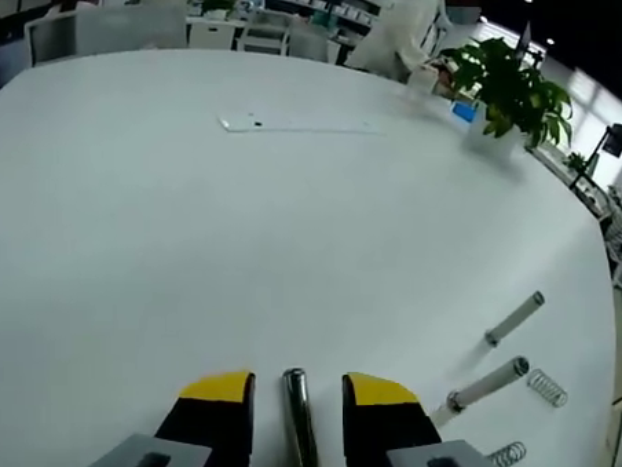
Q1. Measure how far point (534, 160) and point (161, 397) are from each other.
[A] 94.2 cm [B] 348.0 cm [C] 181.0 cm
A1. [C]

Q2. I wonder if point (161, 397) is further away from the camera than point (358, 391).
[A] No [B] Yes
A2. [B]

Q3. Estimate how far point (358, 391) lies from point (218, 10) in the physical scene.
[A] 231.8 cm [B] 148.1 cm [C] 362.7 cm
A3. [C]

